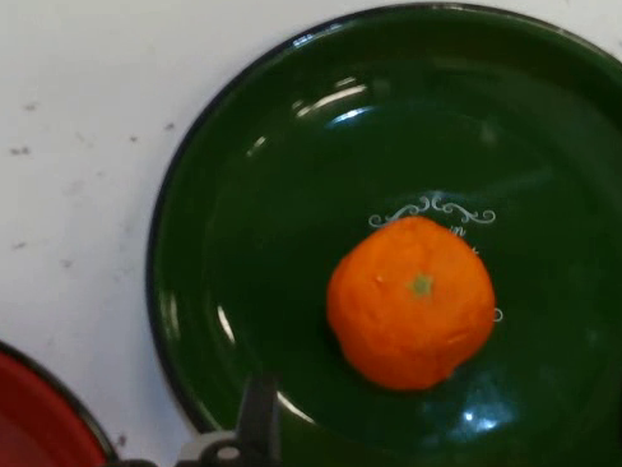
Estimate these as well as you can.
Pick the nearer of pixel <199, 82> and pixel <566, 392>.
pixel <566, 392>
In this photo, does pixel <64, 138> lie less than 8 in from the point the shot was taken from? Yes or no?
no
How much distance separates the camera from pixel <13, 195>? I need it in inches.
14.4
Estimate depth: pixel <298, 266>. I need it in inches.
13.2
For this image, determine the depth of pixel <525, 167>. I need it in inches.
13.5
